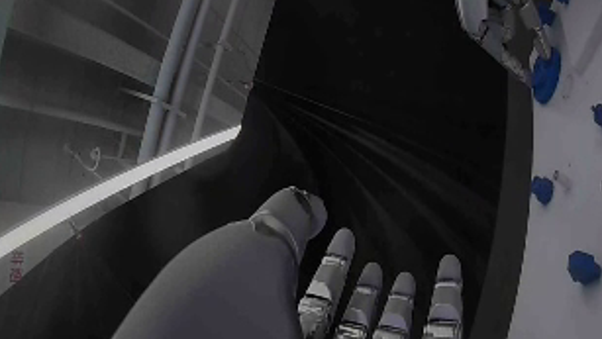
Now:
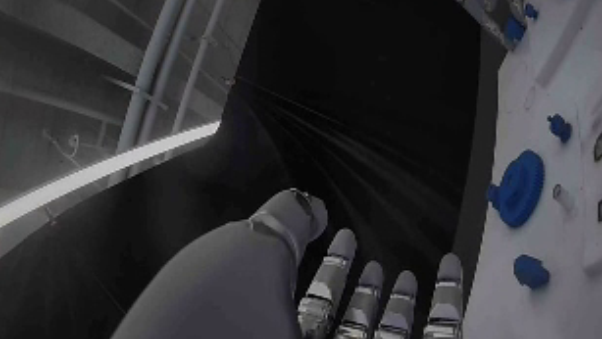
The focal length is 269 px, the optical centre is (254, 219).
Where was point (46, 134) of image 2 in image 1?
[67, 148]
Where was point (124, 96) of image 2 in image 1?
[143, 107]
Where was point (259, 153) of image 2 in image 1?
[282, 156]
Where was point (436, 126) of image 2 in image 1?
[459, 117]
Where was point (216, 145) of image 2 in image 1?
[237, 150]
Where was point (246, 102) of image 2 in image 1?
[266, 105]
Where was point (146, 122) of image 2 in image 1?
[165, 131]
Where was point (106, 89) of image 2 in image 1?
[125, 101]
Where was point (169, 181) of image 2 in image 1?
[193, 189]
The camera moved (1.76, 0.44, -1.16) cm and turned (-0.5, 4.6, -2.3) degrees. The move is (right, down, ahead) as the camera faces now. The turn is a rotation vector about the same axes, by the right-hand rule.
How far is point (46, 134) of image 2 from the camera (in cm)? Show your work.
In image 1: (67, 148)
Lens distortion: too large to triangulate
Depth ≈ 207.7 cm
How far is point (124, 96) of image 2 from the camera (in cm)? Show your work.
In image 1: (143, 107)
Lens distortion: too large to triangulate
Depth ≈ 262.0 cm
